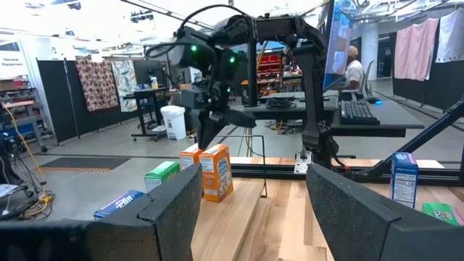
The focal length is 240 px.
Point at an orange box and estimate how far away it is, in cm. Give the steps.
Location: (214, 159)
Edge pixels: (213, 146), (219, 201)
Size in the image = √((219 − 213)² + (201 − 146)²) = 55 px
Actual size ≈ 13.6 cm
Depth = focal length × actual size ÷ size in the image = 240 × 13.6 ÷ 55 = 59.3 cm
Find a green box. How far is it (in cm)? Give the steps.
Location: (164, 171)
Edge pixels: (145, 183), (178, 163)
Size in the image = √((178 − 145)² + (183 − 163)²) = 39 px
Actual size ≈ 8.2 cm
Depth = focal length × actual size ÷ size in the image = 240 × 8.2 ÷ 39 = 50.5 cm
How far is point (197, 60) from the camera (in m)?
0.44
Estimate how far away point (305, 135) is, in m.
0.70
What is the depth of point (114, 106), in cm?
576.2
